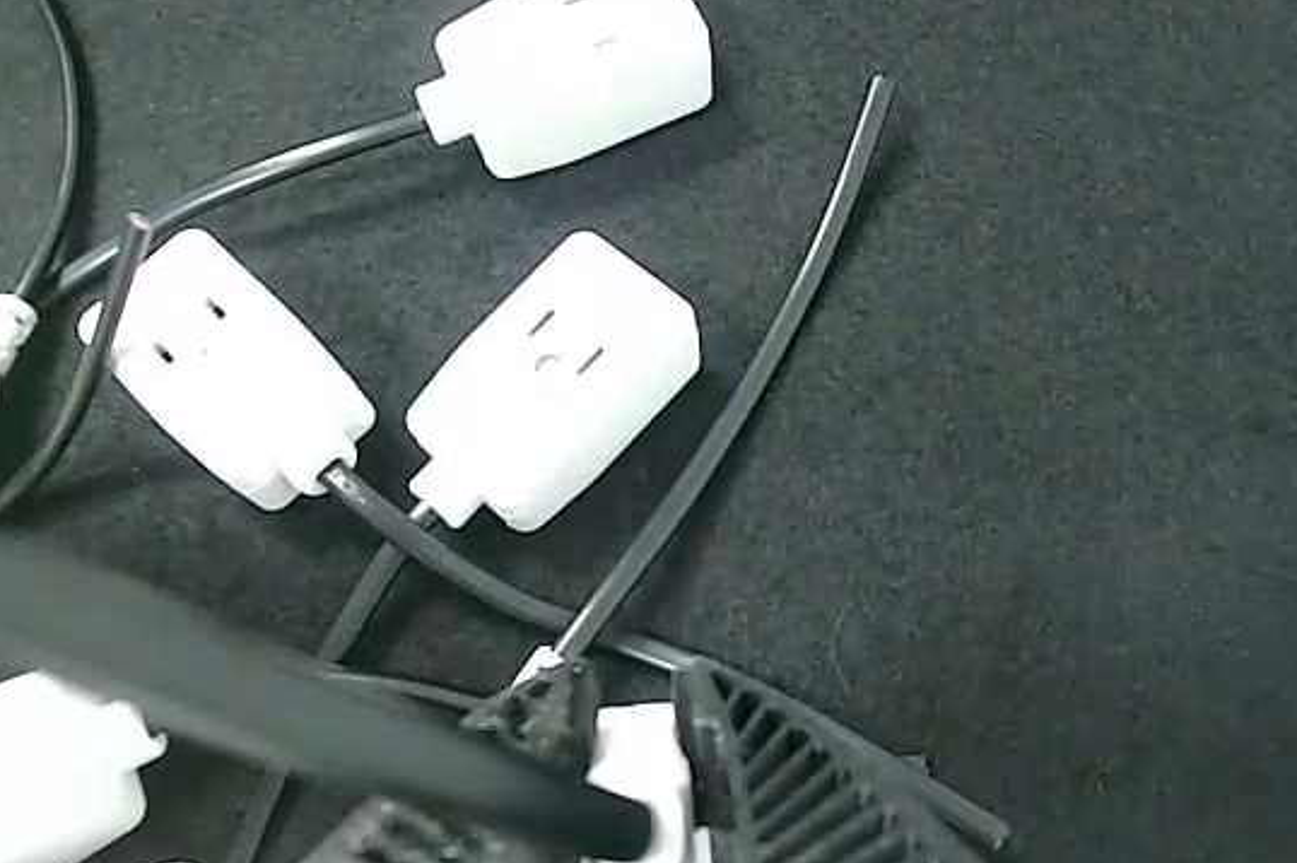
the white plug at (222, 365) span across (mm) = 31
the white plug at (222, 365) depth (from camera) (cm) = 19.6
